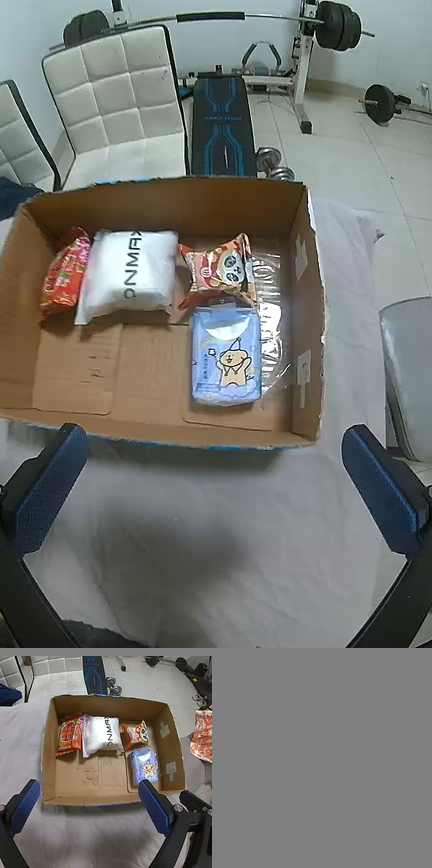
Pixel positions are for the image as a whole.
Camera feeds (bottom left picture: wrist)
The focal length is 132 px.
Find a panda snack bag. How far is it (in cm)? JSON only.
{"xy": [135, 735], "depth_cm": 34.2}
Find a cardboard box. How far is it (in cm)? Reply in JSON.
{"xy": [173, 747], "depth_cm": 30.8}
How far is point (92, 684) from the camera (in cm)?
126.2
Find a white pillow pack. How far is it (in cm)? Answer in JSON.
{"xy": [102, 735], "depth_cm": 32.8}
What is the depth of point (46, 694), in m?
0.82
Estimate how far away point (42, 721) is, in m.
0.40
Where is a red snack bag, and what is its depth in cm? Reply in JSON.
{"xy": [69, 735], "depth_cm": 33.8}
